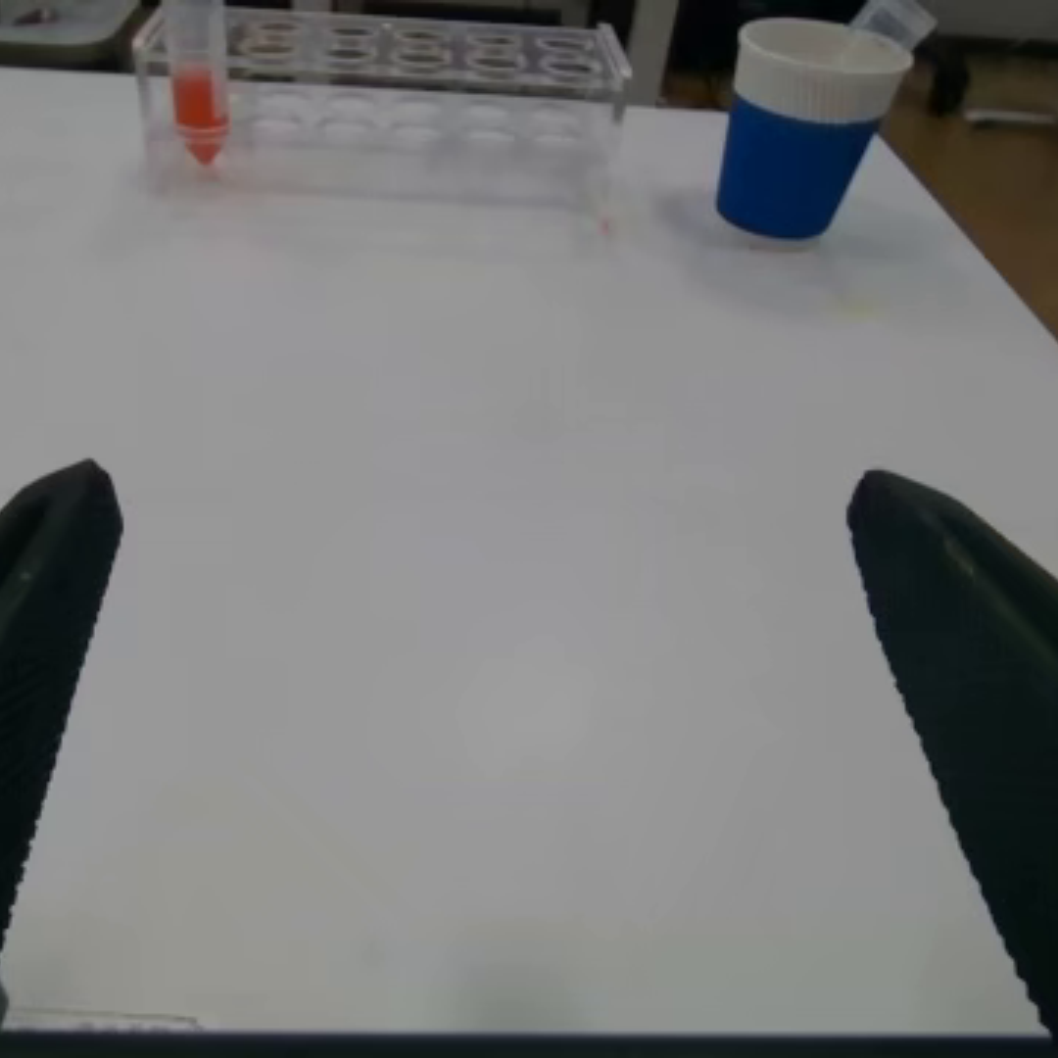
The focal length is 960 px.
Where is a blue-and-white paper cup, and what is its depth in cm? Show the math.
Pixel: (821, 72)
Opposite edges: (731, 120), (867, 141)
Size in the image = sqrt((867 - 731)**2 + (141 - 120)**2) = 138 px
True size ~ 6.3 cm
Depth = focal length * true size / size in the image = 960 * 6.3 / 138 = 43.8 cm
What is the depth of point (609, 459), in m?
0.361
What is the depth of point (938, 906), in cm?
24.2
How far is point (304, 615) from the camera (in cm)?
29.9
